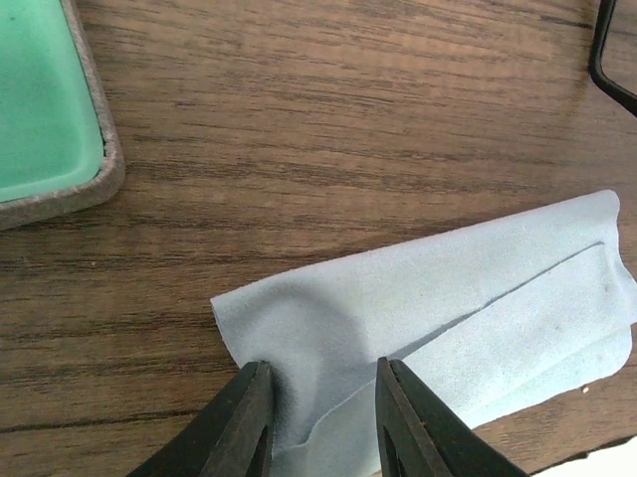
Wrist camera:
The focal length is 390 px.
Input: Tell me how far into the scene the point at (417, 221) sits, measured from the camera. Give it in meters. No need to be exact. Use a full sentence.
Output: The distance from the camera to the point at (417, 221) is 0.12 m.
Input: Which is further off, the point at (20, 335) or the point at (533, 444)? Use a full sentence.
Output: Checking the point at (20, 335) against the point at (533, 444), the farther from the camera turns out to be the point at (533, 444).
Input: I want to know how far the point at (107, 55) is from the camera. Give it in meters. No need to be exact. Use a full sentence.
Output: The distance from the camera to the point at (107, 55) comes out to 0.10 m.
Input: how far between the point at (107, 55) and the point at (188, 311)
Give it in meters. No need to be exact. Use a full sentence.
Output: The Euclidean distance from the point at (107, 55) to the point at (188, 311) measures 0.07 m.
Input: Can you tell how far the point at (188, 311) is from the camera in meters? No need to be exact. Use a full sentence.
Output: The camera sees the point at (188, 311) at a depth of 0.10 m.
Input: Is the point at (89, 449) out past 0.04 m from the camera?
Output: Yes
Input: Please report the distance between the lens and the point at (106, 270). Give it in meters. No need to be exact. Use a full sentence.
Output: The image puts the point at (106, 270) at a depth of 0.09 m.
